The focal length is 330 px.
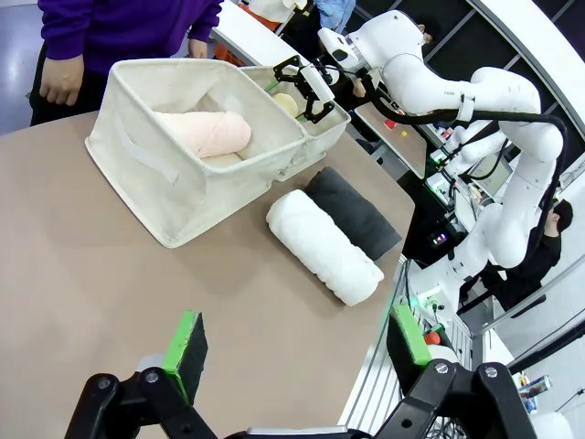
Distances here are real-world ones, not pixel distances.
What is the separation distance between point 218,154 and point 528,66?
449.9 centimetres

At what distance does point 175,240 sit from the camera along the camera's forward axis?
0.406 m

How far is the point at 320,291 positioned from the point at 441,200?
5.440ft

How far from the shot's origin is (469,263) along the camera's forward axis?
0.894m

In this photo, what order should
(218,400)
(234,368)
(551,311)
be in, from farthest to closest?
(551,311)
(234,368)
(218,400)

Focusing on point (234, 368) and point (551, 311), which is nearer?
point (234, 368)

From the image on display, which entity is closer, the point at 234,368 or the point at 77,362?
the point at 77,362

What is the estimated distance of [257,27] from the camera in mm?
1473

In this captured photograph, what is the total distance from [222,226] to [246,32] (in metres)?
1.189

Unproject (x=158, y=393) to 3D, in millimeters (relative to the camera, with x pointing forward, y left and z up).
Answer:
(85, 40, -51)

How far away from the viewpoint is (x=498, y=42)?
3.253m

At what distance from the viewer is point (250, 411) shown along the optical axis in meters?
0.334

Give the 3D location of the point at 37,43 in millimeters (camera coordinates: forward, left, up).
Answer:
(1404, 1588, 1134)

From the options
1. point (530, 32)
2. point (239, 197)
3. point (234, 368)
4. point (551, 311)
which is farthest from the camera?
point (530, 32)

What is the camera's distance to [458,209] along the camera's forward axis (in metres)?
2.024

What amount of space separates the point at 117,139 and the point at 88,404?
1.256 ft

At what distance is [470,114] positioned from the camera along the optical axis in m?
0.561

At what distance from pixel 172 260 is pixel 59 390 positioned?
0.704 feet

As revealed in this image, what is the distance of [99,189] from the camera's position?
388 mm

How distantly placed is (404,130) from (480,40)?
101.27 inches

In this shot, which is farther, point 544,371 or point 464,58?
point 464,58

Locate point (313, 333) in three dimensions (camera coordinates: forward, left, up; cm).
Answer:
(46.8, -3.3, -15.9)

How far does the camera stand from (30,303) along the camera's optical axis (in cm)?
25.3
